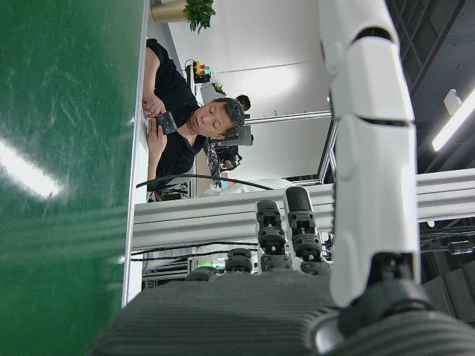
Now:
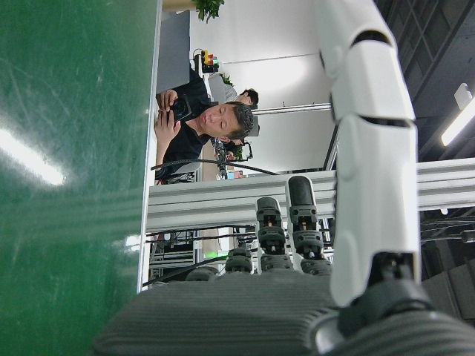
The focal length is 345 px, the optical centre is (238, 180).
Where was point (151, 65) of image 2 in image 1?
[138, 85]
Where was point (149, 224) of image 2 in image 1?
[136, 242]
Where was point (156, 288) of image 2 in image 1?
on the gripper
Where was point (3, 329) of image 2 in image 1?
out of view
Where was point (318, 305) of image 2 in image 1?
on the gripper
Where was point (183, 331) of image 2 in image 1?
on the gripper
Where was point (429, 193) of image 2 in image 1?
hidden
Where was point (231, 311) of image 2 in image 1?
on the gripper
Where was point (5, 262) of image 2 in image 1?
out of view
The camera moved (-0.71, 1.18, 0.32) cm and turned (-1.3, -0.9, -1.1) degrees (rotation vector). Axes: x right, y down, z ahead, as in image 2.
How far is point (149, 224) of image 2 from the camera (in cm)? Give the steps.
Match in image 1: (136, 242)
Lens distortion: small
Corrected for the turn = (136, 242) rotated by (1.3, 0.9, 1.1) degrees = (141, 232)
Shift in x = 141 - 149 = -8 px, too small to triangulate
Depth ≈ 47.1 cm
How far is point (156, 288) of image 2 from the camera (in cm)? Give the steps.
Match in image 1: it moves with the camera, so can't triangulate
Depth ≈ 8.6 cm
